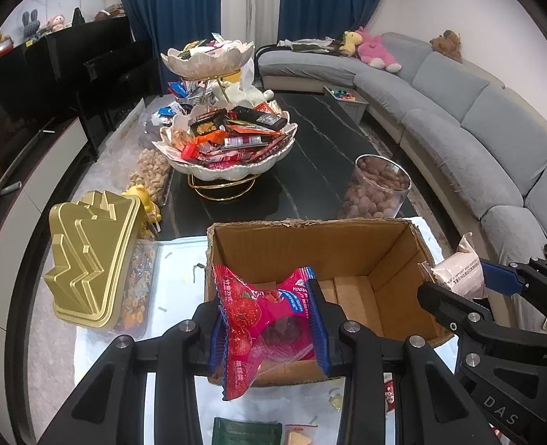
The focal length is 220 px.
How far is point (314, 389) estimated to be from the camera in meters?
0.239

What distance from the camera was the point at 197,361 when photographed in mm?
63

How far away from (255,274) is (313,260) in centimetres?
8.1

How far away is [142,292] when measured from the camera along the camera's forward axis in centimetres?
28.2

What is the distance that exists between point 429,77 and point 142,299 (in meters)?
2.200

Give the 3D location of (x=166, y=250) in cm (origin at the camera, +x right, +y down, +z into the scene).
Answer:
(-18.8, 4.9, 36.0)

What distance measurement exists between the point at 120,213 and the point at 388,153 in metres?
1.525

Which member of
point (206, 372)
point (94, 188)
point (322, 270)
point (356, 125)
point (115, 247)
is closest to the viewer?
point (206, 372)

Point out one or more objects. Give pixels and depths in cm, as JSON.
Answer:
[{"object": "gold lidded tin", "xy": [90, 261], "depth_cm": 19.8}, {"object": "cardboard box", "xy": [308, 250], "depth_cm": 26.0}, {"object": "red strawberry packet", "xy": [268, 319], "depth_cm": 8.5}, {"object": "tiered dish", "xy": [228, 141], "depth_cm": 37.0}]

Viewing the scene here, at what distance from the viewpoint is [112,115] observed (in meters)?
1.386

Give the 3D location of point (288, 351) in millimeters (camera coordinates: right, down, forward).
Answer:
(7, 62, 95)

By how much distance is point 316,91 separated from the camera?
1.559 metres

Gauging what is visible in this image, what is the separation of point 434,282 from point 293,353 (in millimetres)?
91

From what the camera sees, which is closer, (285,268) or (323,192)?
(285,268)

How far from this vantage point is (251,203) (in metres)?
0.443

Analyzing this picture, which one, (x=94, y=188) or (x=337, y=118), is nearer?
(x=337, y=118)

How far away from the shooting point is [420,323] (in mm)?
206

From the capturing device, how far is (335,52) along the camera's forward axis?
5.131ft
